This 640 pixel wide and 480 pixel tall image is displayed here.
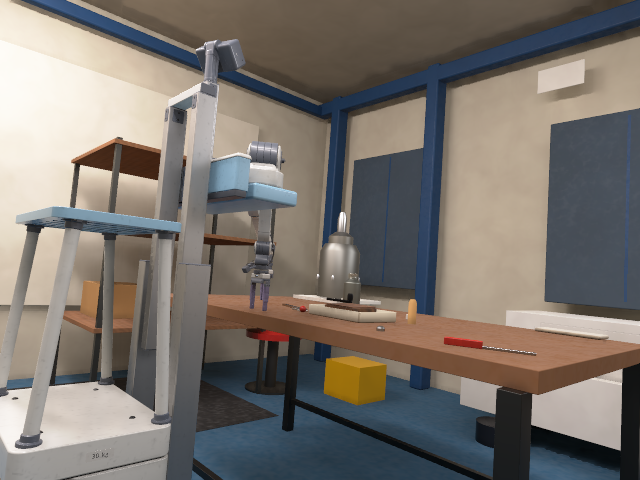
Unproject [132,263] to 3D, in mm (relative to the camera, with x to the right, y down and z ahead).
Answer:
(-1775, 222, 4268)

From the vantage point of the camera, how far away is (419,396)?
408.4 centimetres

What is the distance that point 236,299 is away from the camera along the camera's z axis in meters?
2.386

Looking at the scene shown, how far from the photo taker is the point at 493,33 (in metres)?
4.048

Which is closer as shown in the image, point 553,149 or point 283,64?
point 553,149

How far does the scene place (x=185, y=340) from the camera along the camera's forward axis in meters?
1.283

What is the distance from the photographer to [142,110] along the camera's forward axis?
433.9cm

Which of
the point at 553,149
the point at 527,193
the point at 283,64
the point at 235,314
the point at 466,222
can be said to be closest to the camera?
the point at 235,314

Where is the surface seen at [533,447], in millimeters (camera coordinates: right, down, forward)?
(1413, 1373, 2983)

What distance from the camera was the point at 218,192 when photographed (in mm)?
1382

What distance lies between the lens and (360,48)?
449.0cm

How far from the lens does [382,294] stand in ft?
16.634

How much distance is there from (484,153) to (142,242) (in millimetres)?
3400

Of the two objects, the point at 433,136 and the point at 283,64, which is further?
the point at 283,64

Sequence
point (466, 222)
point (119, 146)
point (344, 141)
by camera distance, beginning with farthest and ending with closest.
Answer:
point (344, 141) > point (466, 222) > point (119, 146)

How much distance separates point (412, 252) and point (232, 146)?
2.284 metres

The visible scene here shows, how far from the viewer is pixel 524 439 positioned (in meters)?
0.941

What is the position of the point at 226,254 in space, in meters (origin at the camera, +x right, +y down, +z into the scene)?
(-1.028, 0.159, 4.958)

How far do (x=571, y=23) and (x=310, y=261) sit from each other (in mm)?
3691

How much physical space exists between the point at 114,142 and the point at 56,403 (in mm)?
2125

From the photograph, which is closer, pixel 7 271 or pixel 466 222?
pixel 7 271

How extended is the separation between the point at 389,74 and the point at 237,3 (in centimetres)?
187.6

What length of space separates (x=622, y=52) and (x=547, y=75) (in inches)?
21.21
